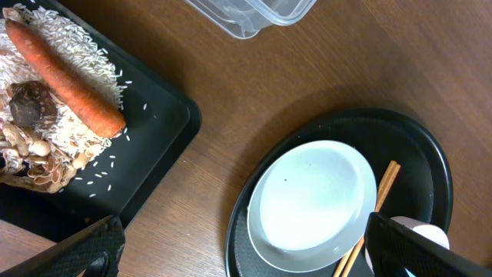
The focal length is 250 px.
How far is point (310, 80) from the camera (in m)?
0.311
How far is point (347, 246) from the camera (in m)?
0.356
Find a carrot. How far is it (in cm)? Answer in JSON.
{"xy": [100, 115], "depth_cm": 22.7}
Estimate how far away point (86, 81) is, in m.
0.237
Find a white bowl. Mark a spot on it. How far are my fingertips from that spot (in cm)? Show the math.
Where the fingertips would meet: at (244, 227), depth ~ 9.5 cm
White bowl: at (313, 200), depth ~ 34.3 cm
Forward = object depth - fingertip depth = 34.3 - 9.5 = 24.8 cm
Right of the fingertips ~ 9.2 cm
Down from the fingertips ~ 5.0 cm
Straight-line distance = sqrt(forward**2 + right**2 + down**2) = sqrt(24.8**2 + 9.2**2 + 5.0**2) = 26.9 cm
